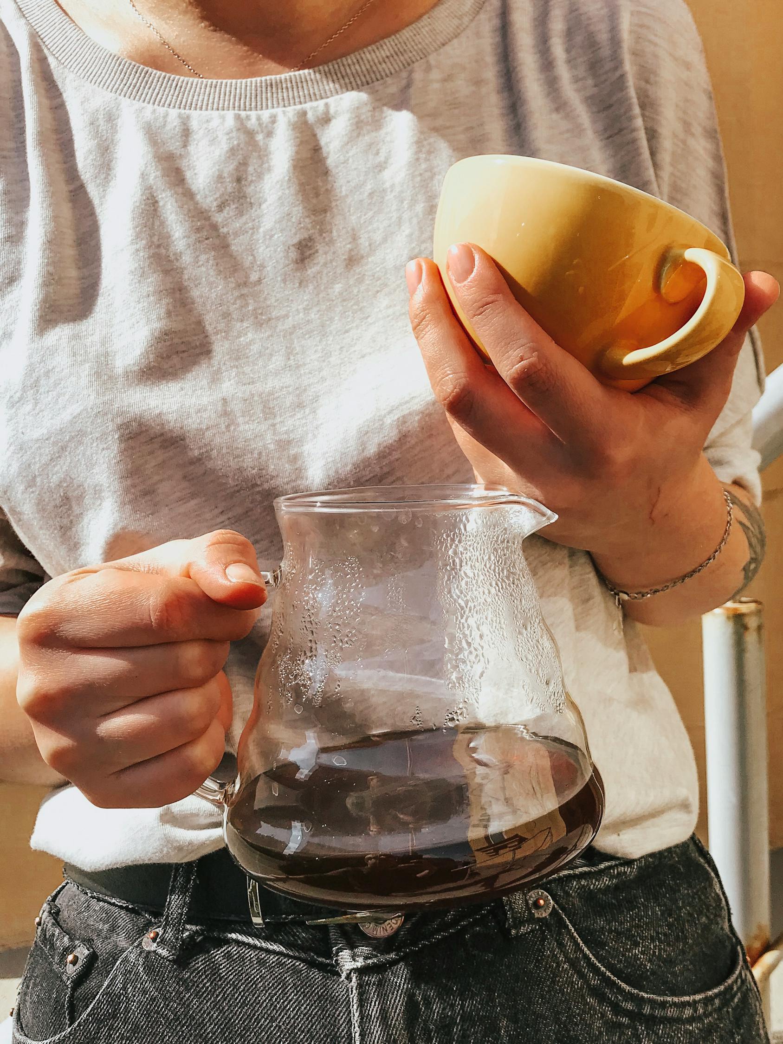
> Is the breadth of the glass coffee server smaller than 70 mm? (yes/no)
no
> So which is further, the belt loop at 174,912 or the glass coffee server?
Probably the belt loop.
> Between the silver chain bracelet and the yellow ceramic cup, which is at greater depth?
That's the silver chain bracelet.
